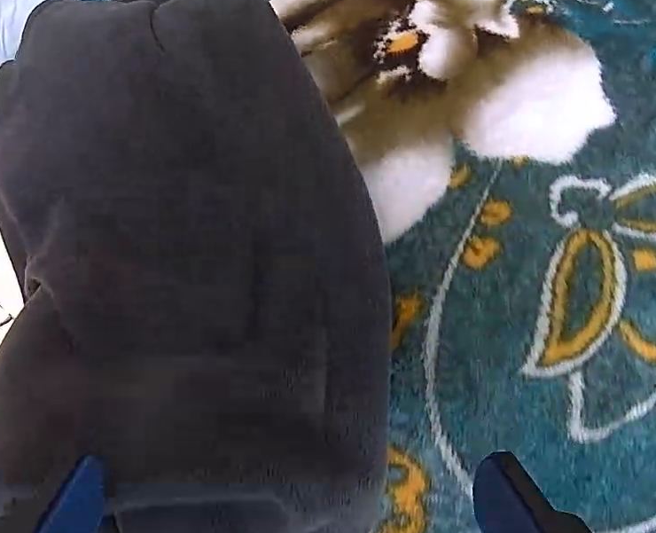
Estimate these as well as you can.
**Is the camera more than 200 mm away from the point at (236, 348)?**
no

